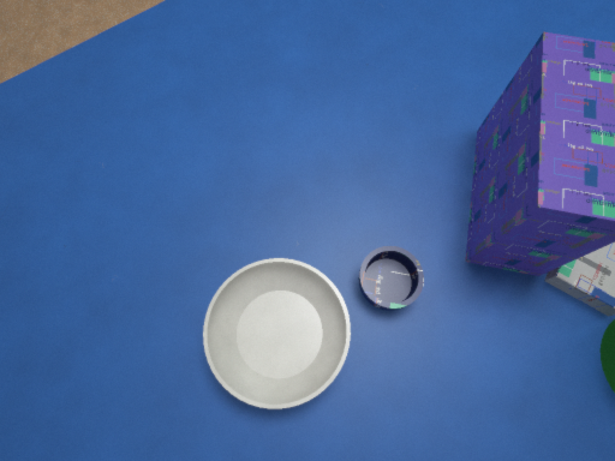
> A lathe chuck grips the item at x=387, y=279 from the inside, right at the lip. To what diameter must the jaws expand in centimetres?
approximately 4.8 centimetres
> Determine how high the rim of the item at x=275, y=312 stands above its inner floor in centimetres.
approximately 3.1 centimetres
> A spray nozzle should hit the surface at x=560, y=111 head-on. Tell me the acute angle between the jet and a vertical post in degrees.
approximately 0°
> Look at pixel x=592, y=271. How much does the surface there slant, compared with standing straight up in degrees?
approximately 90°
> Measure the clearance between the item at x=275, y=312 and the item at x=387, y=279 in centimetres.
approximately 2.4 centimetres
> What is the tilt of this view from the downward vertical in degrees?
approximately 20°
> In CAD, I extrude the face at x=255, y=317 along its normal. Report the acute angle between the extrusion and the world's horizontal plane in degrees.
approximately 90°
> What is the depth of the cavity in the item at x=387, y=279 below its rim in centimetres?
approximately 2.2 centimetres
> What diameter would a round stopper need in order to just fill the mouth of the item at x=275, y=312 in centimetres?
approximately 11.5 centimetres
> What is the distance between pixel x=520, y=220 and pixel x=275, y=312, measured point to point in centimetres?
approximately 21.5 centimetres
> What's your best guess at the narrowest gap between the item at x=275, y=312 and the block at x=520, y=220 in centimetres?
approximately 13.0 centimetres
